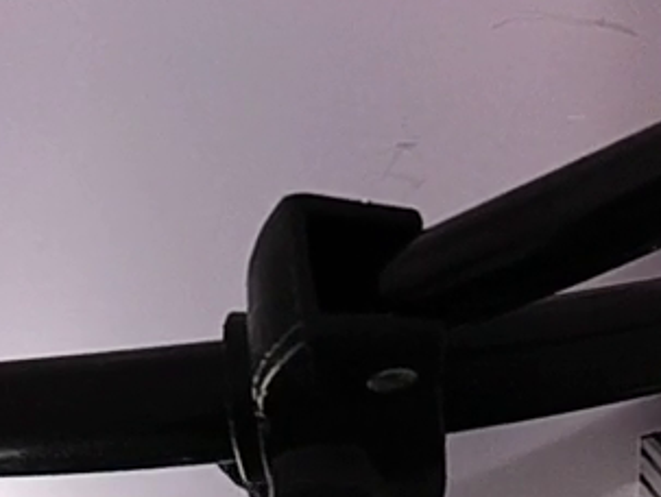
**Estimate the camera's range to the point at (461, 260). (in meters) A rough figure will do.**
0.08 m from the camera.

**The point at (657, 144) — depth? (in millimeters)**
75 mm from the camera.

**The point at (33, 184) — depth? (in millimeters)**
Depth: 561 mm.

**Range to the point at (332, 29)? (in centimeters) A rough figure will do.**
Depth: 54 cm.

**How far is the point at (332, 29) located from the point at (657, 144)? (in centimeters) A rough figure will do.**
Just about 50 cm.

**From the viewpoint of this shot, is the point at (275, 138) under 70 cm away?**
Yes.

